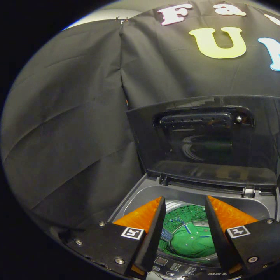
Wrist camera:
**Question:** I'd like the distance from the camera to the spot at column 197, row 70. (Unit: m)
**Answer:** 0.544

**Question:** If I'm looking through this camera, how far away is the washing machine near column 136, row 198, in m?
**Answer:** 0.297

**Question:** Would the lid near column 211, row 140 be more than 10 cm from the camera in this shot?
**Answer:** Yes.

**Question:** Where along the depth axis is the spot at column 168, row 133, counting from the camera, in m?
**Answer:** 0.278

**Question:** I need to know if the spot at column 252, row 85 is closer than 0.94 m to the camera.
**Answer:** Yes.

